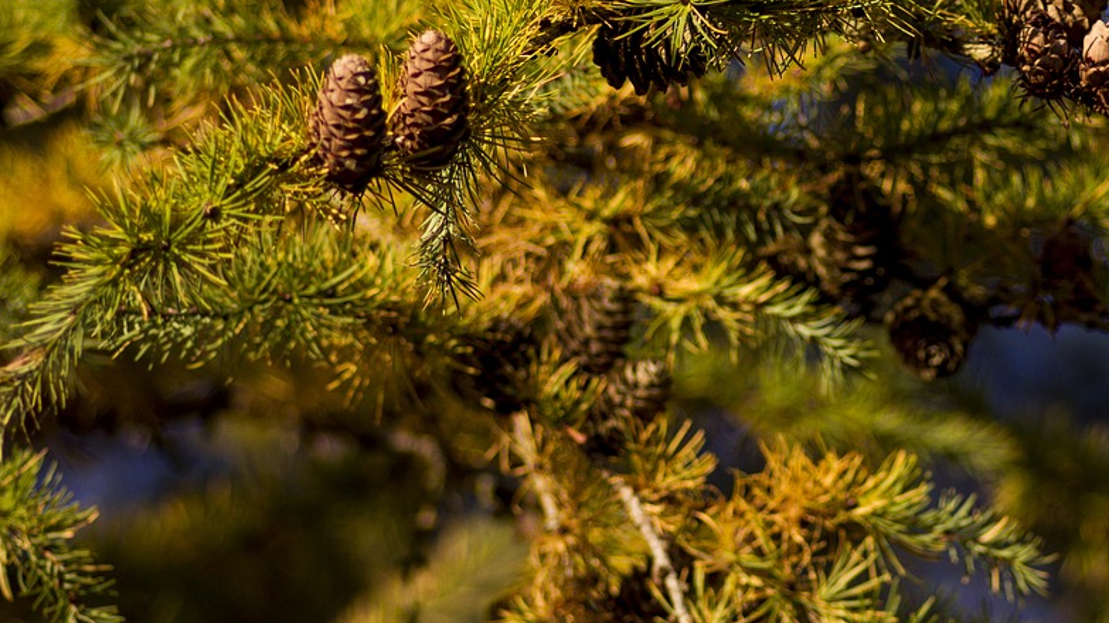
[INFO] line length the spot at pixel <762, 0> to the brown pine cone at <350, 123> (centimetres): 9.2
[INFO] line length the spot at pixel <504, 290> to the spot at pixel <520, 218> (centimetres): 2.3
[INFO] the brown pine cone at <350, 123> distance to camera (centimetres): 49.7
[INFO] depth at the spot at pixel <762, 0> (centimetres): 49.9
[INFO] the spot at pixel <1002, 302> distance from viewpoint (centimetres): 62.3
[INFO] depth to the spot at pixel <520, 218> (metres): 0.618
